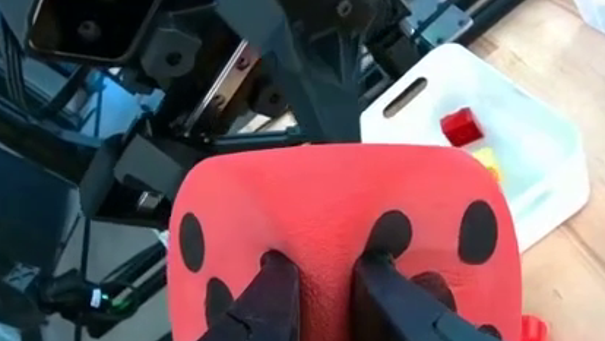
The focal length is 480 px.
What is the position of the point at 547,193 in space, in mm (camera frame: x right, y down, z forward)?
(185, 18, 366)

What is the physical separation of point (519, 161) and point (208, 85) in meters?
0.351

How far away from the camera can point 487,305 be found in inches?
4.65

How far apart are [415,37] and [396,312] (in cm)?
51.7

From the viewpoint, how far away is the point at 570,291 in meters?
0.374

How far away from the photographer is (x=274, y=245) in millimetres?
101

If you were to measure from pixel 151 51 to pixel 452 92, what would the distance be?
1.284 ft

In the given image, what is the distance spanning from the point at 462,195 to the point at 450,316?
4.9 cm

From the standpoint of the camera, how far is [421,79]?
1.639 feet

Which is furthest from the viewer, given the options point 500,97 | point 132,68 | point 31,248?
point 31,248

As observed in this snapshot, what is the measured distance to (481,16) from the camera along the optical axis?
56.4 centimetres

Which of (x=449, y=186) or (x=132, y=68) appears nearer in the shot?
(x=449, y=186)

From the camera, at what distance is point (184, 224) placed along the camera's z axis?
0.133 meters

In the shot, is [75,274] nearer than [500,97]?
No

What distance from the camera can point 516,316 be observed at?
123 millimetres

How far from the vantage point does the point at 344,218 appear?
3.88 inches

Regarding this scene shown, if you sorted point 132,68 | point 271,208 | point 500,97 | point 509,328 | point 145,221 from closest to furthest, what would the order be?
point 271,208
point 509,328
point 132,68
point 145,221
point 500,97

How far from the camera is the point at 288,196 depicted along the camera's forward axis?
0.100 m

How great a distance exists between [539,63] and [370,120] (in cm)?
18.2

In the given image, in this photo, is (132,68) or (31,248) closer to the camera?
(132,68)

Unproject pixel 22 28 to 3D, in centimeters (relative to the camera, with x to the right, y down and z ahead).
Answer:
(-10.0, -5.0, 16.7)

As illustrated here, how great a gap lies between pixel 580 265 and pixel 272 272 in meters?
0.371

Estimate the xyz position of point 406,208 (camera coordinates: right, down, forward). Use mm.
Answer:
(23, 9, 106)
